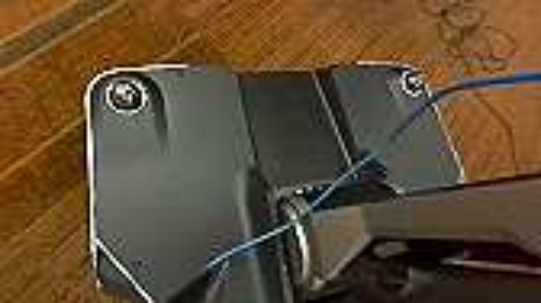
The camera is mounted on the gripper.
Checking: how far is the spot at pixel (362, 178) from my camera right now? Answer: 52.5cm
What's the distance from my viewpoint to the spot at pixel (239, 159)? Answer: 43.6cm
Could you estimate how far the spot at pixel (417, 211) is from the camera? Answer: 24.8cm
